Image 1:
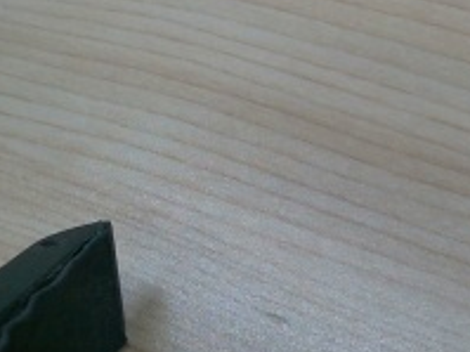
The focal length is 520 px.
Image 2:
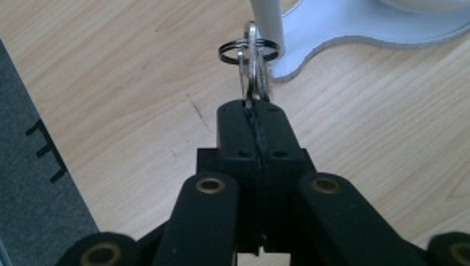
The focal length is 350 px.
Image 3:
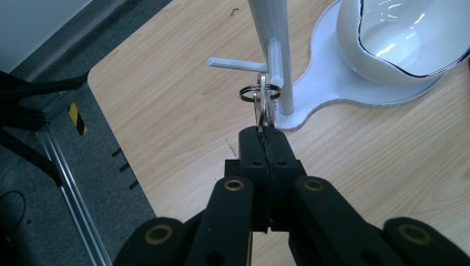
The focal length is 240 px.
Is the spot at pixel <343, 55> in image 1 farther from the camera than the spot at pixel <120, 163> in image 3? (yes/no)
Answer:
No.
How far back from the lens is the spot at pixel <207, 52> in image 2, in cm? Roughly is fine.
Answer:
35 cm.
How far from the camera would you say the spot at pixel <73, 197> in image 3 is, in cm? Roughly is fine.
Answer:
114 cm.
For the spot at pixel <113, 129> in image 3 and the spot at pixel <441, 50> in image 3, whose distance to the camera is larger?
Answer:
The spot at pixel <113, 129> in image 3.
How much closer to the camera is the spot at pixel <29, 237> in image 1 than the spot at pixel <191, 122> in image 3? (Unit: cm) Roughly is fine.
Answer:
25 cm.
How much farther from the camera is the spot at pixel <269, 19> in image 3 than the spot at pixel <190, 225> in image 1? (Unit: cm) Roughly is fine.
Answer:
2 cm.
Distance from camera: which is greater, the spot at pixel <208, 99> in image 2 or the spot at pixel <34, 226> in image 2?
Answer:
The spot at pixel <34, 226> in image 2.
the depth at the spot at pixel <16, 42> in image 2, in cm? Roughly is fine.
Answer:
39 cm.
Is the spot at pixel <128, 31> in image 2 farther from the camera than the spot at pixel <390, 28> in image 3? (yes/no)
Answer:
Yes.
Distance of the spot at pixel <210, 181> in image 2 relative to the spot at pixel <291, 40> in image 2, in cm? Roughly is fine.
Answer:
27 cm.
